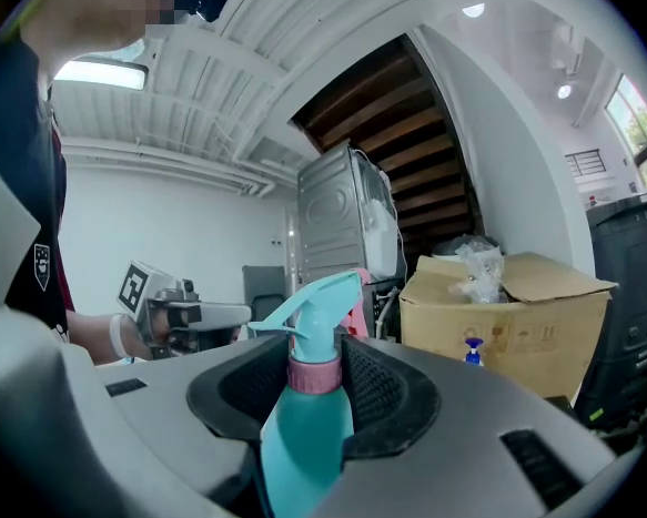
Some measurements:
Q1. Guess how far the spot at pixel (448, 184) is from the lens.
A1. I'd say 149.5 centimeters.

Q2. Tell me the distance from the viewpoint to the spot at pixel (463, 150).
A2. The spot at pixel (463, 150) sits about 115.7 centimeters away.

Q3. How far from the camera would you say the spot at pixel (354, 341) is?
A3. Somewhere near 9.5 centimeters.

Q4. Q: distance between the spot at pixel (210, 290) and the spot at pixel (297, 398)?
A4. Around 225.1 centimeters.

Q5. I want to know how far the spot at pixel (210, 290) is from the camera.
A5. The depth is 183.6 centimeters.

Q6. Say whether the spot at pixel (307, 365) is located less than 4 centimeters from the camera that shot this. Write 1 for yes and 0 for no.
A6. 0

